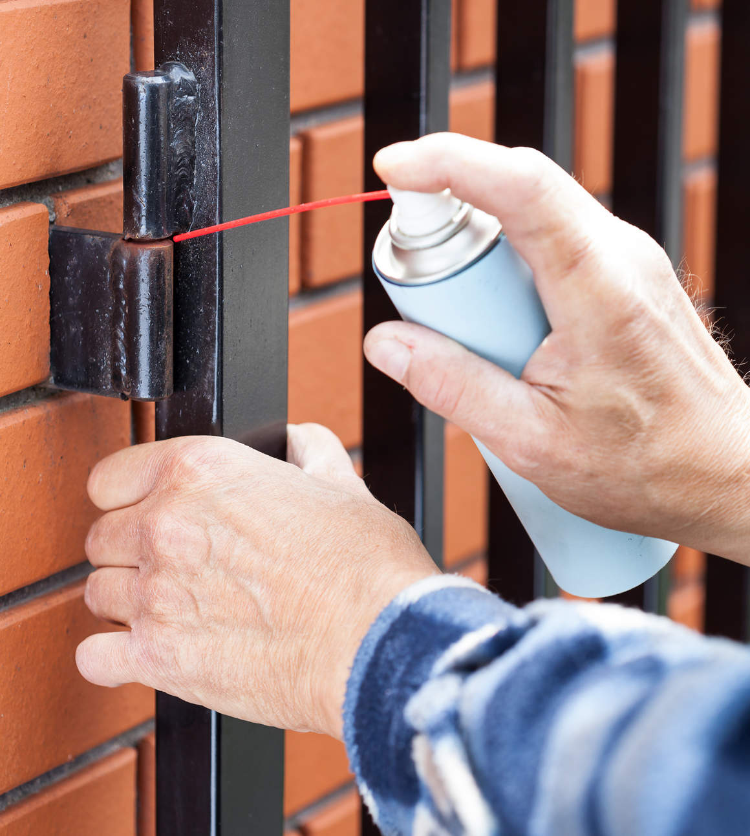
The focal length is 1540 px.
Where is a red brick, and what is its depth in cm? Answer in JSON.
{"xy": [335, 222], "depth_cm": 87.4}
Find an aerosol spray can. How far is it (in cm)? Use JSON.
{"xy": [500, 328], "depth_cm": 62.9}
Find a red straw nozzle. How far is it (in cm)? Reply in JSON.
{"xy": [284, 213], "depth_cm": 64.2}
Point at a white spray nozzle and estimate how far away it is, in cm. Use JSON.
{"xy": [423, 210], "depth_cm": 60.2}
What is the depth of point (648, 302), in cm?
63.7
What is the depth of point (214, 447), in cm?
65.1
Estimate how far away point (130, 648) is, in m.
0.66
